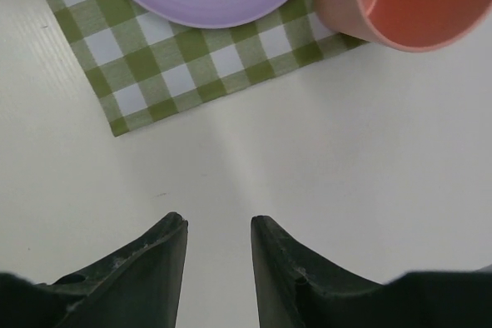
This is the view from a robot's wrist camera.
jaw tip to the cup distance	226 mm.
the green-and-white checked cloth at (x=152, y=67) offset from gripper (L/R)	Left: 62 mm.
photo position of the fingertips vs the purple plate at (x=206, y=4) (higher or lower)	Lower.
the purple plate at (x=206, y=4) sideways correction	Left: 13 mm.
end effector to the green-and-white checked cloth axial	184 mm.
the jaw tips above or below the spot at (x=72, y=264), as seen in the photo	Above.
